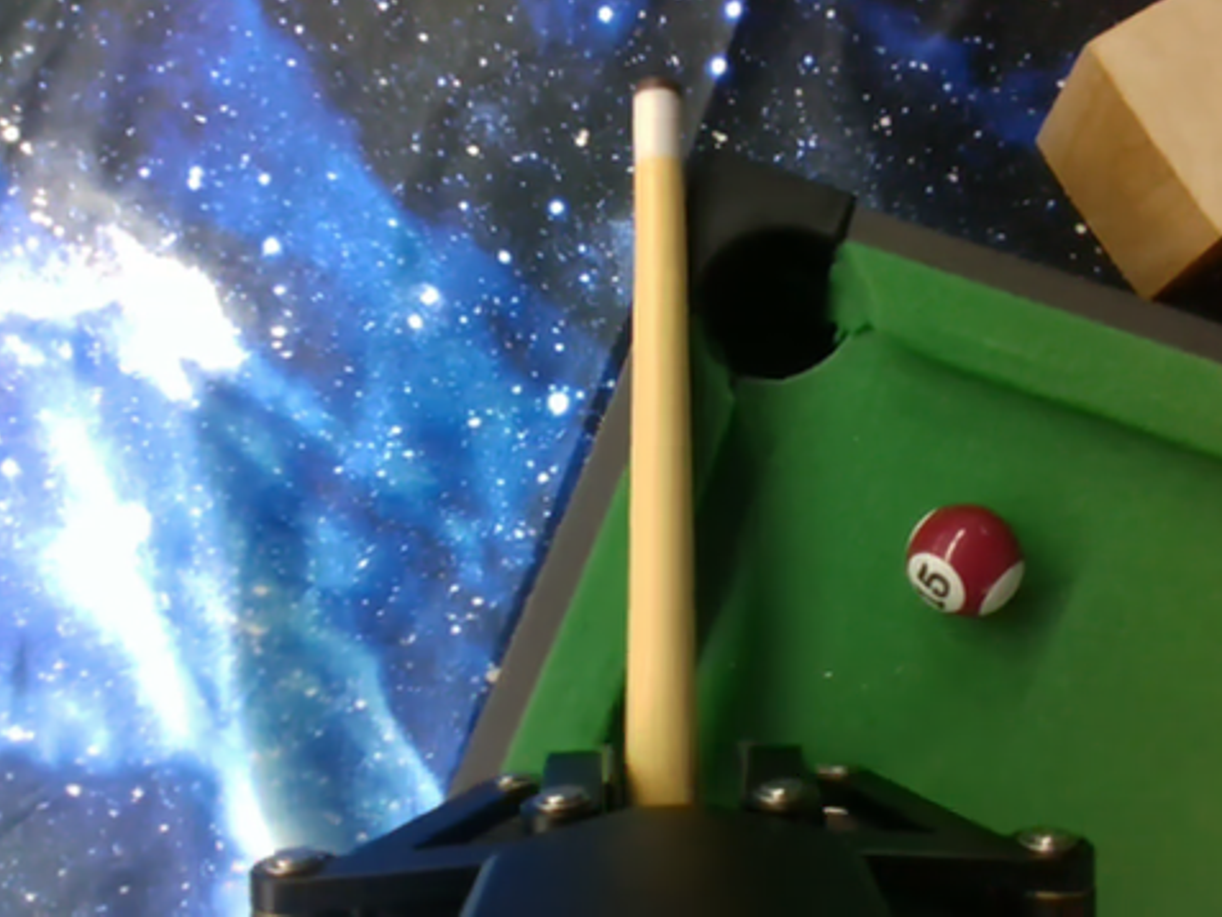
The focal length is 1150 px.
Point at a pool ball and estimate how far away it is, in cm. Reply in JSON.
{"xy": [967, 569], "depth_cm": 24.5}
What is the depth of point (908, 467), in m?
0.272
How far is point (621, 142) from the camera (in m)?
0.345
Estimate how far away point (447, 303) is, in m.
0.341
